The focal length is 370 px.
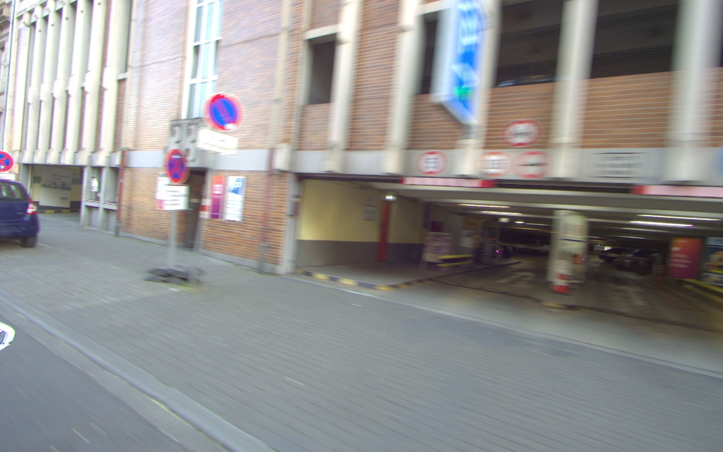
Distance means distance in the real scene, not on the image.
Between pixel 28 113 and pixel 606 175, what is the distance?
2053 centimetres

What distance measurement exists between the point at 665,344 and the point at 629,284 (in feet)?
37.8

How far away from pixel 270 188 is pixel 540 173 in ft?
17.1

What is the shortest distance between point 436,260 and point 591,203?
4122 mm

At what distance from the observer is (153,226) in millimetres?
10526

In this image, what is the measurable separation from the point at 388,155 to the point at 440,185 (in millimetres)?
1016

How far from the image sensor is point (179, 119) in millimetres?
10062

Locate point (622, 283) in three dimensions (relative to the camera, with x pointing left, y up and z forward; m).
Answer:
(-10.53, -1.85, 15.07)

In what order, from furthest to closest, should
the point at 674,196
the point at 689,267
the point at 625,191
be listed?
the point at 689,267 > the point at 625,191 > the point at 674,196

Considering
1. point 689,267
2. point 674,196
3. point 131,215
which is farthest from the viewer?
point 689,267

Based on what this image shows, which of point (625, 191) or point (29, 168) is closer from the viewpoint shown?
point (625, 191)

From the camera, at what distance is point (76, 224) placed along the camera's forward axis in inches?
554

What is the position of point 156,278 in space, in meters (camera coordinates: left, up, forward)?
(3.57, -0.70, 6.42)

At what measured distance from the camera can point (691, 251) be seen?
1563cm

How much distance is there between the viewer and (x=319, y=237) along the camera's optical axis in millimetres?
9350

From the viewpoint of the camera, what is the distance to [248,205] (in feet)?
27.8

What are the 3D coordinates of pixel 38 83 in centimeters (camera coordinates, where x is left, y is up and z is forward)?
(1351, 611, 1549)

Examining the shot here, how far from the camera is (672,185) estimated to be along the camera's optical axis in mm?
4594

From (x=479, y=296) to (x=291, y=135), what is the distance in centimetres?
523

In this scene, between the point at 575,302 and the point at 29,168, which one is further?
the point at 29,168

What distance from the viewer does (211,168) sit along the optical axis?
9.16m

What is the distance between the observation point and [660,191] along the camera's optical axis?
468 cm

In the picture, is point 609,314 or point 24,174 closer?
point 609,314
